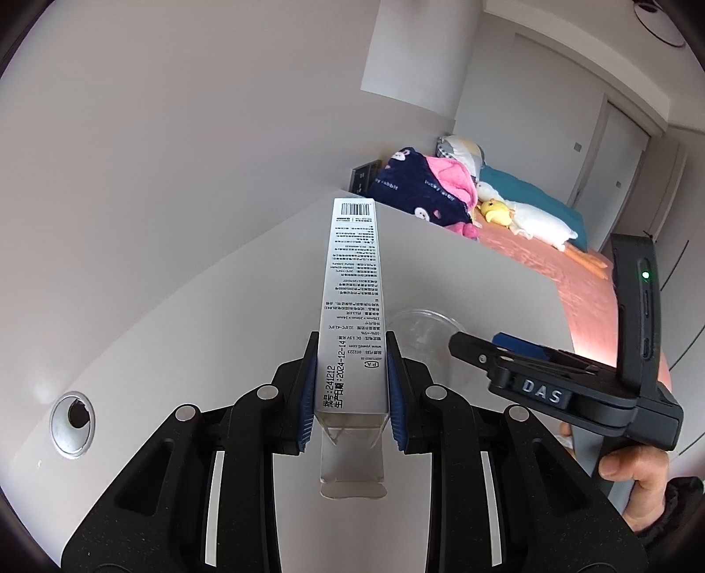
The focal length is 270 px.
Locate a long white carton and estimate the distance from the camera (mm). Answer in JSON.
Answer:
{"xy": [353, 287], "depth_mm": 124}

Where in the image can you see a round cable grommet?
(73, 422)

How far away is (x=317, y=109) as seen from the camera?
34.7cm

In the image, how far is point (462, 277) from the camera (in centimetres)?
38.2

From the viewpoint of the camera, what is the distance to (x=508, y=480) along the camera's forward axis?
4.8 centimetres

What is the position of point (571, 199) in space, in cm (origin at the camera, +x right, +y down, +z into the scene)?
(249.5, -93.3, 227.9)

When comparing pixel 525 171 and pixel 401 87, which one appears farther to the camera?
pixel 525 171

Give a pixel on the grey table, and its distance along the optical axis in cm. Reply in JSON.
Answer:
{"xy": [220, 335], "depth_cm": 22.9}

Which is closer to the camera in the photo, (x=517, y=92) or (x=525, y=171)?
(x=517, y=92)

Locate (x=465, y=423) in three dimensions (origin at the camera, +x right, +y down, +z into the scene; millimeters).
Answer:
(31, 39, 63)

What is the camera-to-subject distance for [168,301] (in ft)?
0.789

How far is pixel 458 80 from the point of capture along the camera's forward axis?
65.54 inches

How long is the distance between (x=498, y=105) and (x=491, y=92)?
149mm

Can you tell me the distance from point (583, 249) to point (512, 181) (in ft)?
2.413

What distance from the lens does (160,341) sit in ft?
0.668

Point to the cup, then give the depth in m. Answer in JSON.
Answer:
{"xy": [419, 331], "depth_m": 0.281}

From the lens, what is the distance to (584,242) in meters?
1.452

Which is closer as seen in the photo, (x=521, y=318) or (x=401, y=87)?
(x=521, y=318)

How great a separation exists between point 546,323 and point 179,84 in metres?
0.527

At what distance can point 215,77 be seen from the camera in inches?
6.77

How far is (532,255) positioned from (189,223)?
1462 millimetres
